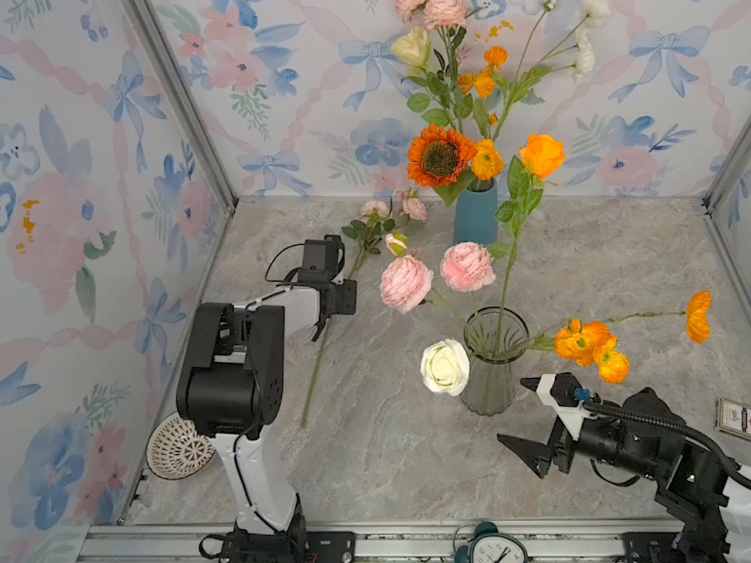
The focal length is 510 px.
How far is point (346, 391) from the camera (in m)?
0.928
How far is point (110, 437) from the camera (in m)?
0.833
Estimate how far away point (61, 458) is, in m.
0.720
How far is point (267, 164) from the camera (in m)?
1.191
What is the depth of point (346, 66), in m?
1.003
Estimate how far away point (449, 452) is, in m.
0.863
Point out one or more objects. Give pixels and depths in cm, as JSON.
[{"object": "orange poppy flower stem", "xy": [489, 160], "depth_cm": 73.6}, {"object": "cream rose stem", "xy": [411, 48], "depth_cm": 84.5}, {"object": "white ranunculus flower stem", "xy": [576, 55], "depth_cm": 85.4}]
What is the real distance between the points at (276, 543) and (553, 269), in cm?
73.1
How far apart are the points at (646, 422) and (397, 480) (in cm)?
43.4
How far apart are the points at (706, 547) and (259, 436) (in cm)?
57.7
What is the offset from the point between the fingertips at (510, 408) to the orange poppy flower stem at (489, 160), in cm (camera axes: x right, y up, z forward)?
-3.2, 36.3, -0.3
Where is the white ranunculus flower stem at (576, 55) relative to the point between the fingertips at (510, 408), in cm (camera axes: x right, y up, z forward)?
12.7, 56.2, 11.5
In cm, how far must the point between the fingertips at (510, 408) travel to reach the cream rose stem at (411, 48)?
59.8
